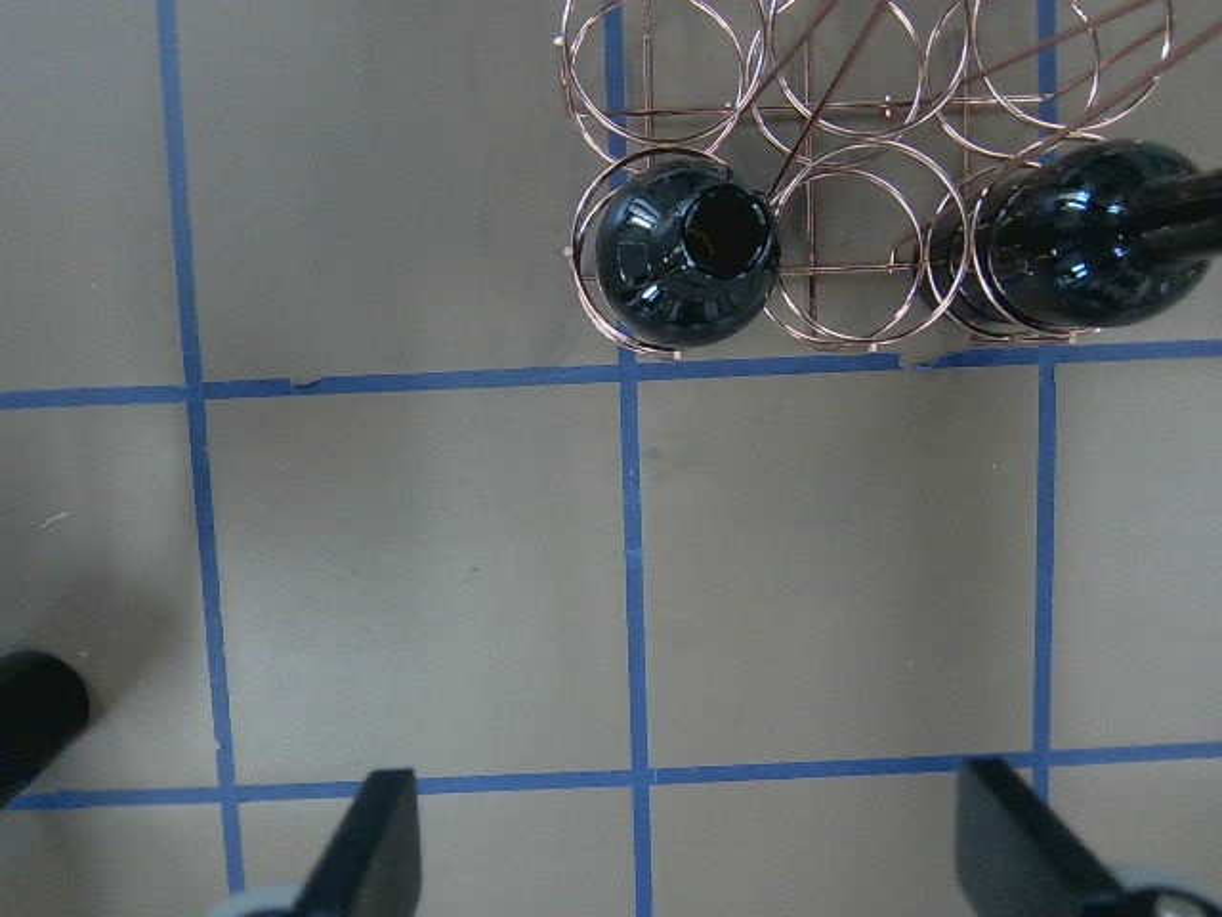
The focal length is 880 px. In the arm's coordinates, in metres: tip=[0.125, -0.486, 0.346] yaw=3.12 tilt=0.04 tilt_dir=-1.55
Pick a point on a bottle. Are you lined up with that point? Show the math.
Bottle: at (684, 249)
Going straight down, the gripper lands at: (640, 529)
Gap right in the image ≈ 0.008 m
Gap up in the image ≈ 0.111 m
Image right, in the arm's axes = (cos(yaw), sin(yaw)) = (cos(3.12), sin(3.12)) = (-1.000, 0.022)
Image up, in the arm's axes = (-sin(yaw), cos(yaw)) = (-0.022, -1.000)
Move = gap right × image right + gap up × image up = 0.008 × (-1.000, 0.022) + 0.111 × (-0.022, -1.000) = (-0.010, -0.111) m
Goal = tip + move = (0.125, -0.486) + (-0.010, -0.111) = (0.115, -0.597) m
Distance to move = √((-0.010)² + (-0.111)²) = 0.111 m
Lined up (within 0.02 m)? 0.111 ≥ 0.02, so no
